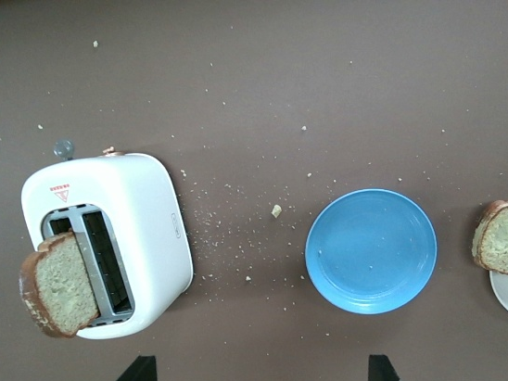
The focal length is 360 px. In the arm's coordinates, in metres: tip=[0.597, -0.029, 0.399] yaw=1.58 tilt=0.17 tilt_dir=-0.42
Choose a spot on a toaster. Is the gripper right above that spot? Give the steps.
Toaster: pixel (115, 198)
Going straight down, the gripper lands at: (298, 204)
Gap right in the picture ≈ -0.202 m
Gap up in the picture ≈ 0.036 m
Picture right, in the arm's axes = (cos(yaw), sin(yaw)) = (cos(1.58), sin(1.58)) = (-0.009, 1.000)
Picture up, in the arm's axes = (-sin(yaw), cos(yaw)) = (-1.000, -0.009)
Move = gap right × picture right + gap up × picture up = -0.202 × (-0.009, 1.000) + 0.036 × (-1.000, -0.009) = (-0.034, -0.202) m
Target = tip + move = (0.597, -0.029) + (-0.034, -0.202) = (0.563, -0.231) m
Distance to move = √((-0.034)² + (-0.202)²) = 0.205 m
Lined up (within 0.02 m)? 0.205 ≥ 0.02, so no
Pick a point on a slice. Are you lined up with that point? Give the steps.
Slice: pixel (56, 289)
Going straight down, the gripper lands at: (298, 204)
Gap right in the picture ≈ -0.250 m
Gap up in the picture ≈ -0.053 m
Picture right, in the arm's axes = (cos(yaw), sin(yaw)) = (cos(1.58), sin(1.58)) = (-0.009, 1.000)
Picture up, in the arm's axes = (-sin(yaw), cos(yaw)) = (-1.000, -0.009)
Move = gap right × picture right + gap up × picture up = -0.250 × (-0.009, 1.000) + (-0.053) × (-1.000, -0.009) = (0.055, -0.250) m
Target = tip + move = (0.597, -0.029) + (0.055, -0.250) = (0.652, -0.279) m
Distance to move = √(0.055² + (-0.250)²) = 0.256 m
Lined up (within 0.02 m)? 0.256 ≥ 0.02, so no
